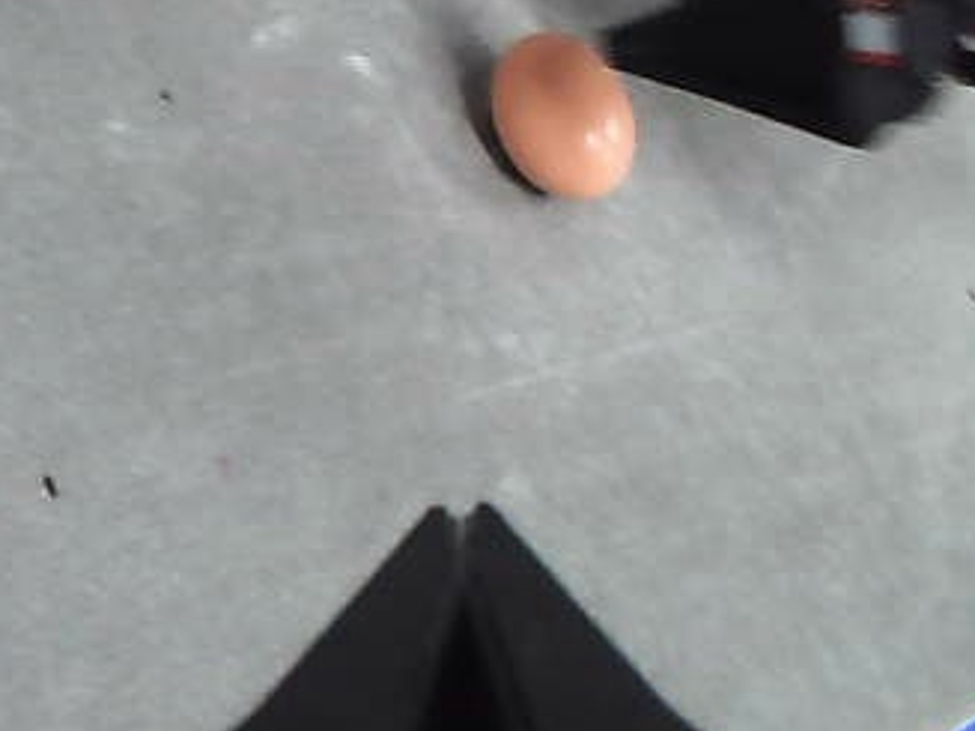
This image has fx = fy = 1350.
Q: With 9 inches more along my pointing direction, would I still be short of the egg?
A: yes
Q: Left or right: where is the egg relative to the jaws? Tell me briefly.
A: My answer: right.
